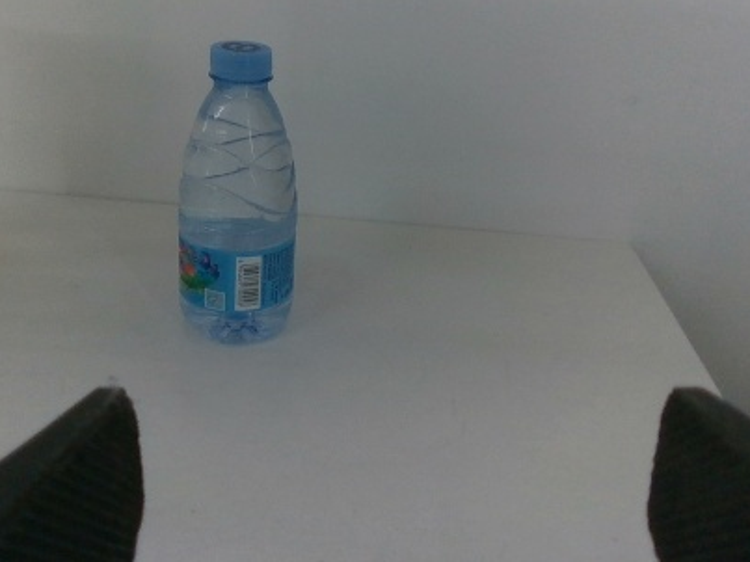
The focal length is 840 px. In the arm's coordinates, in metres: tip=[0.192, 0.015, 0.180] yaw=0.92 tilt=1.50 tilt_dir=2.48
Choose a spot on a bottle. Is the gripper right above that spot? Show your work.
Bottle: at (239, 170)
Going straight down, the gripper lands: below the image
Offset right in the image ≈ -0.058 m
Offset up in the image ≈ 0.317 m
Image right, in the arm's axes = (cos(yaw), sin(yaw)) = (cos(0.92), sin(0.92)) = (0.606, 0.796)
Image up, in the arm's axes = (-sin(yaw), cos(yaw)) = (-0.796, 0.606)
Move = offset right * image right + offset up * image up = -0.058 * (0.606, 0.796) + 0.317 * (-0.796, 0.606) = (-0.287, 0.146) m
Target = tip + move = (0.192, 0.015) + (-0.287, 0.146) = (-0.095, 0.161) m
Length of the move = sqrt((-0.287)^2 + 0.146^2) = 0.322 m
Lined up (within 0.02 m)? 0.322 >= 0.02, so no
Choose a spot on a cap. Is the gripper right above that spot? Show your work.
Cap: at (239, 58)
Going straight down, the gripper lands: below the image
Offset right in the image ≈ -0.062 m
Offset up in the image ≈ 0.325 m
Image right, in the arm's axes = (cos(yaw), sin(yaw)) = (cos(0.92), sin(0.92)) = (0.606, 0.796)
Image up, in the arm's axes = (-sin(yaw), cos(yaw)) = (-0.796, 0.606)
Move = offset right * image right + offset up * image up = -0.062 * (0.606, 0.796) + 0.325 * (-0.796, 0.606) = (-0.296, 0.148) m
Target = tip + move = (0.192, 0.015) + (-0.296, 0.148) = (-0.104, 0.163) m
Length of the move = sqrt((-0.296)^2 + 0.148^2) = 0.331 m
Lined up (within 0.02 m)? 0.331 >= 0.02, so no
